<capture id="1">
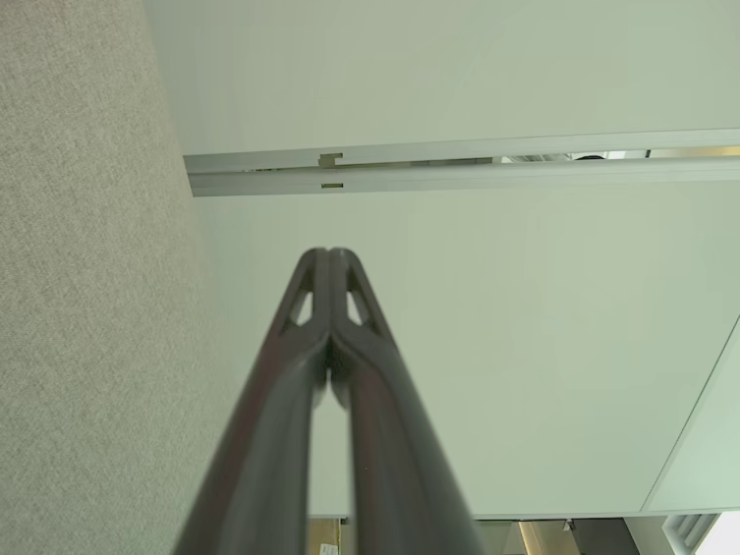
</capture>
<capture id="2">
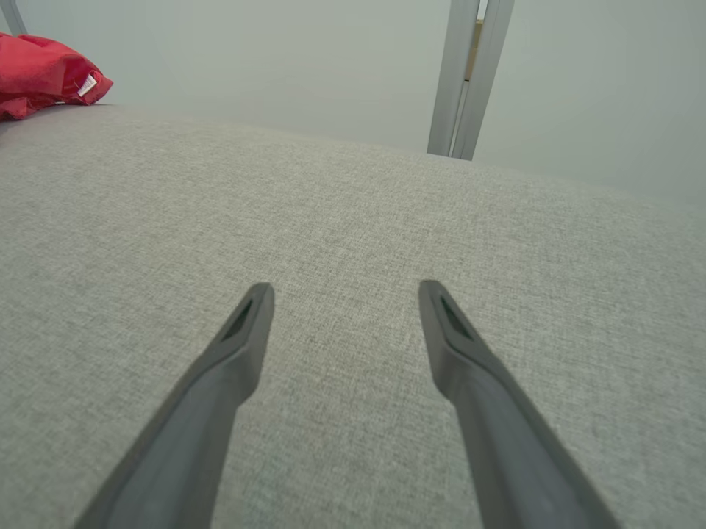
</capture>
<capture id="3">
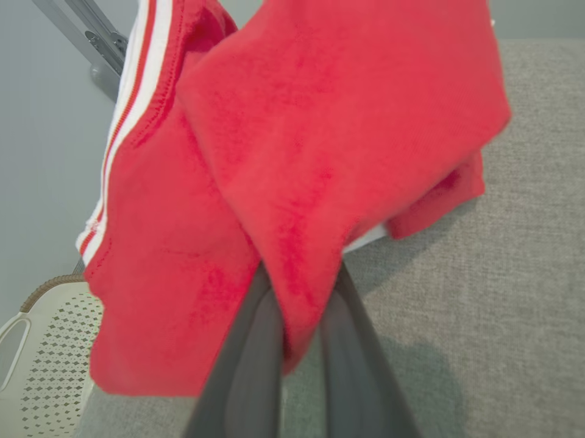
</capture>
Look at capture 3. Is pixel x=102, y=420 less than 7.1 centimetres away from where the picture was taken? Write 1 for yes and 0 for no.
0
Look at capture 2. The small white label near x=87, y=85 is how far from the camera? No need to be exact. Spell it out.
forty-one centimetres
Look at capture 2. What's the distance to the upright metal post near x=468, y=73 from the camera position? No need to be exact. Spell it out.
fifty-three centimetres
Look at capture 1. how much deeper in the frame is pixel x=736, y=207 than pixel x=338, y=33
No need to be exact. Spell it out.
twenty centimetres
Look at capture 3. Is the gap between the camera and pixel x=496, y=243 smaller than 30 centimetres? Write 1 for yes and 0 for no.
1
